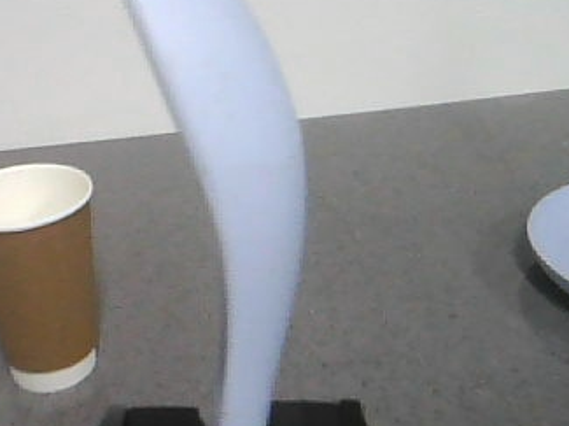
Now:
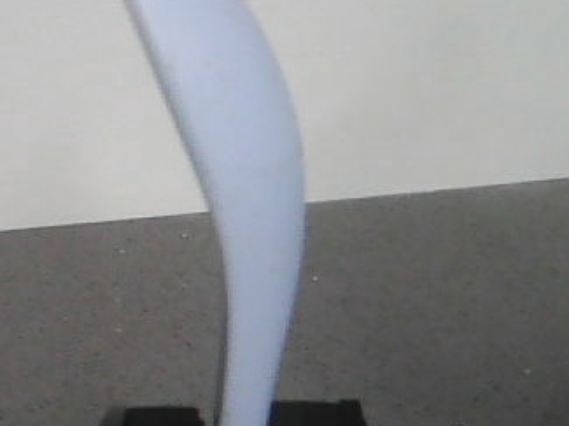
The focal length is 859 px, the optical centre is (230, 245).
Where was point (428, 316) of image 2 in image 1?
[417, 177]
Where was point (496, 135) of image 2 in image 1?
[485, 57]
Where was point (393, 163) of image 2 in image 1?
[403, 82]
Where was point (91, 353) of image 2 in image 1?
[171, 203]
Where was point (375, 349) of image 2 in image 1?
[374, 196]
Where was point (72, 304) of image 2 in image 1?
[158, 178]
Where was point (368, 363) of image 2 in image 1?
[368, 204]
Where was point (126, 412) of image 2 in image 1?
on the gripper
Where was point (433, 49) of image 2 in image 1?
out of view
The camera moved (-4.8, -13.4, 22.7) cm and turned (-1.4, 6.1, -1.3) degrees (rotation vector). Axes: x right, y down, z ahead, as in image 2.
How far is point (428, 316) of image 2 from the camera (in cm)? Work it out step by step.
In image 1: (417, 177)
Lens distortion: small
With the camera's turn undone = (417, 177) rotated by (1.4, -6.1, 1.3) degrees = (325, 160)
Disparity in y = 160 - 316 = -156 px
Pixels from centre = 160 - 245 = -85 px
Depth = (focal length * move down - pixels from centre * move ahead) / disparity = (859 * (-13.4) - (-85) * 22.7) / (-156) = (-11510.6 - (-1929.5)) / (-156) = -9581.1 / (-156) = 61.4 cm
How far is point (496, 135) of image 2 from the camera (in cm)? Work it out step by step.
In image 1: (485, 57)
Lens distortion: small
With the camera's turn undone = (485, 57) rotated by (1.4, -6.1, 1.3) degrees = (394, 45)
Disparity in x = 394 - 496 = -102 px
Pixels from centre = 394 - 230 = 164 px
Depth = (focal length * move right - pixels from centre * move ahead) / disparity = (859 * (-4.8) - 164 * 22.7) / (-102) = (-4123.2 - 3722.8) / (-102) = -7846 / (-102) = 76.9 cm
